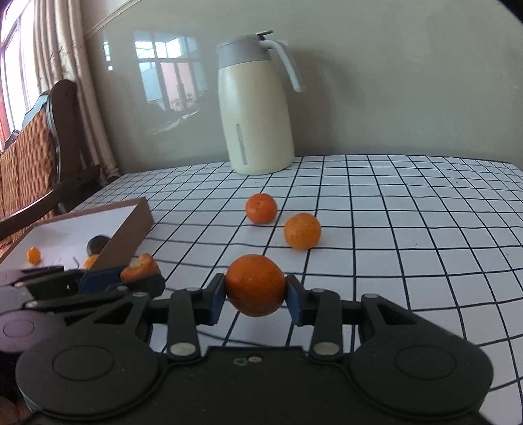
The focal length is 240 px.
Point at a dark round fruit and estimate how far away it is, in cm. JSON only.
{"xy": [97, 244], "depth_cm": 27.7}
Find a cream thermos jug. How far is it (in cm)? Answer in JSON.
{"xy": [253, 102], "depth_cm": 39.2}
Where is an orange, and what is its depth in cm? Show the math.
Pixel: (255, 282)
Endpoints: (254, 254), (257, 316)
Span in the image = sqrt((257 - 254)**2 + (316 - 254)**2) = 62 px
Physical span ~ 3.4 cm
Depth = focal length * physical span / span in the image = 240 * 3.4 / 62 = 13.2 cm
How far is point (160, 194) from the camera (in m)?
0.472
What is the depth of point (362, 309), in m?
0.083
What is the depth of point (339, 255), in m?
0.234
